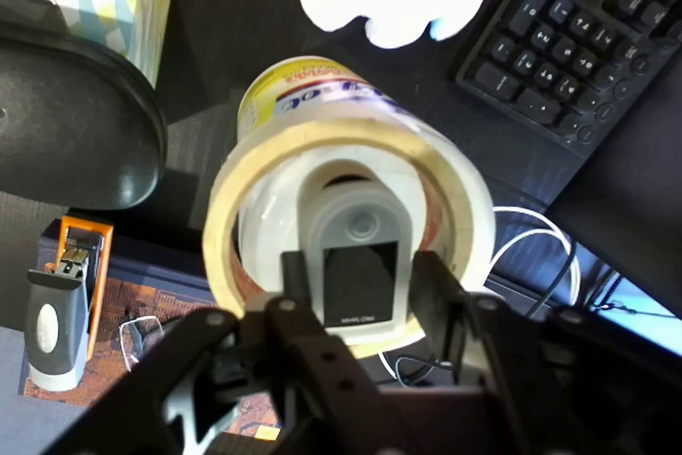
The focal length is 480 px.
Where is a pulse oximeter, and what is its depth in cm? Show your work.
Location: (356, 264)
Edge pixels: (305, 262), (413, 241)
Size in the image = √((413 - 305)² + (262 - 241)²) = 110 px
Actual size ≈ 3.7 cm
Distance from the camera = focal length · actual size / size in the image = 480 · 3.7 / 110 = 16.1 cm
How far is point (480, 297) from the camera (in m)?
0.134
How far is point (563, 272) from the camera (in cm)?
46.0
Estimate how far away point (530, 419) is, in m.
0.079
